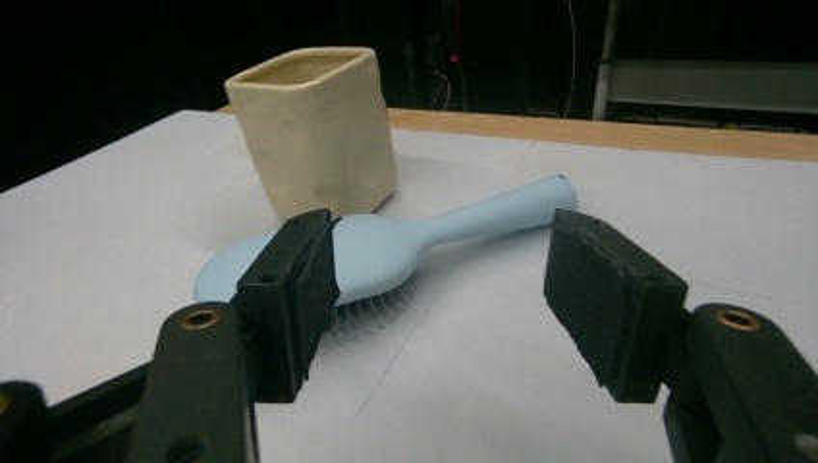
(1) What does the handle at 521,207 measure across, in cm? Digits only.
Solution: 2.3
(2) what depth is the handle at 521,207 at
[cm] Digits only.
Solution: 25.2
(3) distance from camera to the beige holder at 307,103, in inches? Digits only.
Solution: 9.3
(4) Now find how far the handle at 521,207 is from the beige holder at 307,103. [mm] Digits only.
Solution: 139
